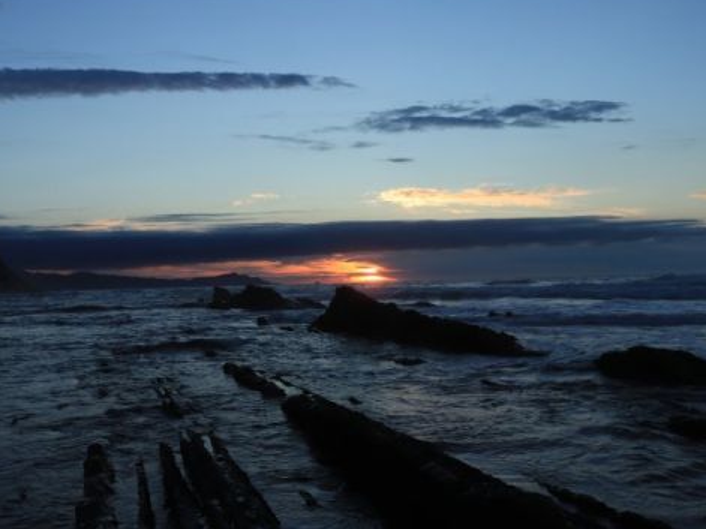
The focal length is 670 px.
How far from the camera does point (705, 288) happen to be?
6453cm

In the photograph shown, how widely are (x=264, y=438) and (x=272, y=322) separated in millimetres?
30097

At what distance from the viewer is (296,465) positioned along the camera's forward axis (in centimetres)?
873

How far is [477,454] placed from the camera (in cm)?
909

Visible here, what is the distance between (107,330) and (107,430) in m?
28.2

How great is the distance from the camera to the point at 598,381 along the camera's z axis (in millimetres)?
15958

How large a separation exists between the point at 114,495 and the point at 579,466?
5632 mm

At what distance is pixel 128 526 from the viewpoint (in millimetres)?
6136

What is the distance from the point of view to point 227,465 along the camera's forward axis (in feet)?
26.5

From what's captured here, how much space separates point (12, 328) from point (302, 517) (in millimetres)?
35564

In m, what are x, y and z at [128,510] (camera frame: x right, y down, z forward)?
(-2.26, 2.48, 6.65)

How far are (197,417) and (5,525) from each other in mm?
5691

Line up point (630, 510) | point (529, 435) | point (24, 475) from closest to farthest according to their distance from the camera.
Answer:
1. point (630, 510)
2. point (24, 475)
3. point (529, 435)

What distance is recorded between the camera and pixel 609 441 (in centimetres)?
990

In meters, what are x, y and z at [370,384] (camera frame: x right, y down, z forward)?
(0.44, 2.91, 16.21)

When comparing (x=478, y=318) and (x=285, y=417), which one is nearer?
(x=285, y=417)

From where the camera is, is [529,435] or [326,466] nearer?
[326,466]

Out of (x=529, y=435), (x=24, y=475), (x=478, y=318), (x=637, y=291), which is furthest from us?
(x=637, y=291)

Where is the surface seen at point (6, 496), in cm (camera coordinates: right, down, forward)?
(-385, 258, 733)

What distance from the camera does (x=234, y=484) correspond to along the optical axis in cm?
715

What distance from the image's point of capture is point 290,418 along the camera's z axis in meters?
11.6

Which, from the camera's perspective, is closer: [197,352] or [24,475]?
[24,475]

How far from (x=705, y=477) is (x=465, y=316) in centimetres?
3703
